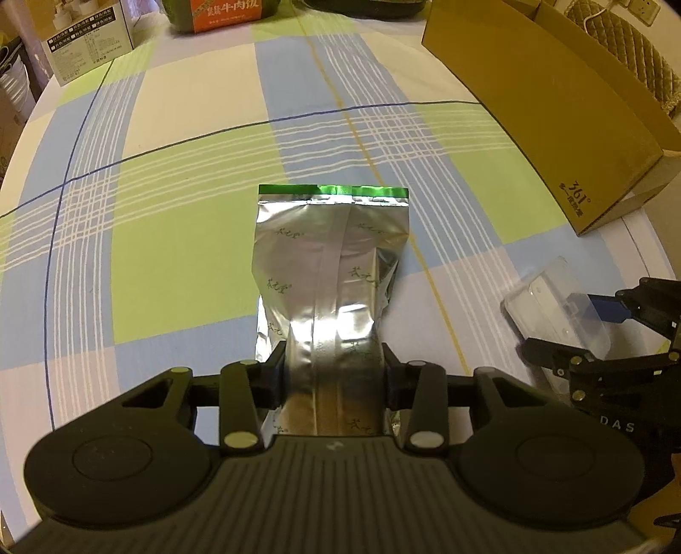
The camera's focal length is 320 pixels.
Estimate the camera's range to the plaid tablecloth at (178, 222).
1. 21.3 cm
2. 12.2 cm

1

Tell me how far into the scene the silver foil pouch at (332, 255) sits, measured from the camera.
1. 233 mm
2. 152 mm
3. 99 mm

2

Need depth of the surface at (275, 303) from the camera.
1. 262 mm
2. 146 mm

2

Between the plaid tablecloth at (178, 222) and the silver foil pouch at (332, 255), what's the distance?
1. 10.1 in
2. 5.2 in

2

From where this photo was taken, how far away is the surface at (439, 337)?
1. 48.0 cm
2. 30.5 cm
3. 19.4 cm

3

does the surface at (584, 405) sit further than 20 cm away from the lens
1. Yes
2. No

2

